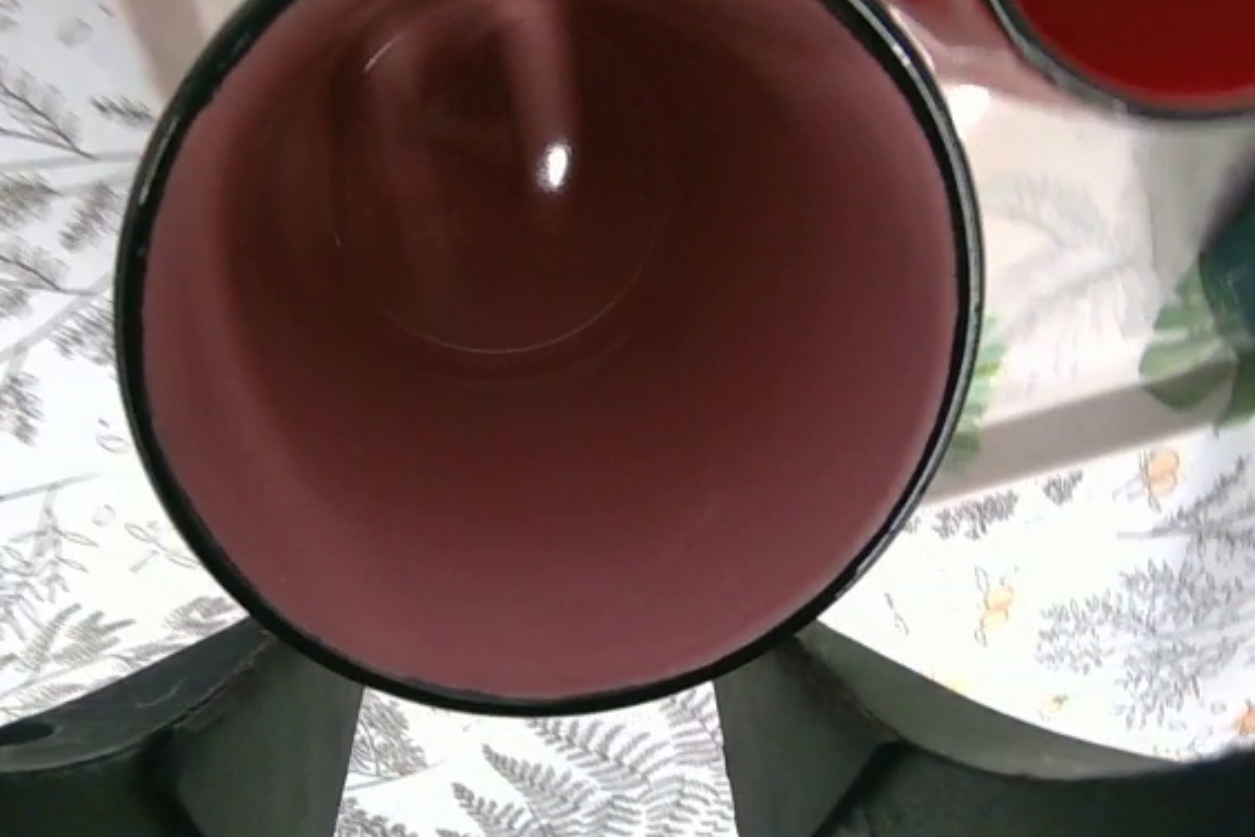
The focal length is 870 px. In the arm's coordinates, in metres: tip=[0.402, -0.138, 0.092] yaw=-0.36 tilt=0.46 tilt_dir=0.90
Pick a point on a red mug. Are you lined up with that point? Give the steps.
Red mug: pixel (550, 261)
Spot straight below the gripper: (493, 408)
Offset right in the image ≈ 0.010 m
Offset up in the image ≈ 0.041 m
Image right, in the arm's axes = (cos(yaw), sin(yaw)) = (cos(-0.36), sin(-0.36)) = (0.936, -0.352)
Image up, in the arm's axes = (-sin(yaw), cos(yaw)) = (0.352, 0.936)
Move = offset right · image right + offset up · image up = 0.010 · (0.936, -0.352) + 0.041 · (0.352, 0.936) = (0.024, 0.035) m
Target = tip + move = (0.402, -0.138) + (0.024, 0.035) = (0.426, -0.103) m
Distance to move = √(0.024² + 0.035²) = 0.042 m
Lined up (within 0.02 m)? 0.042 ≥ 0.02, so no
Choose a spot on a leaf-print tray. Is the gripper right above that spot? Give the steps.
Leaf-print tray: pixel (1104, 359)
Spot straight below the gripper: (493, 408)
Offset right in the image ≈ 0.165 m
Offset up in the image ≈ 0.010 m
Image right, in the arm's axes = (cos(yaw), sin(yaw)) = (cos(-0.36), sin(-0.36)) = (0.936, -0.352)
Image up, in the arm's axes = (-sin(yaw), cos(yaw)) = (0.352, 0.936)
Move = offset right · image right + offset up · image up = 0.165 · (0.936, -0.352) + 0.010 · (0.352, 0.936) = (0.158, -0.049) m
Target = tip + move = (0.402, -0.138) + (0.158, -0.049) = (0.560, -0.187) m
Distance to move = √(0.158² + (-0.049)²) = 0.165 m
Lined up (within 0.02 m)? 0.165 ≥ 0.02, so no
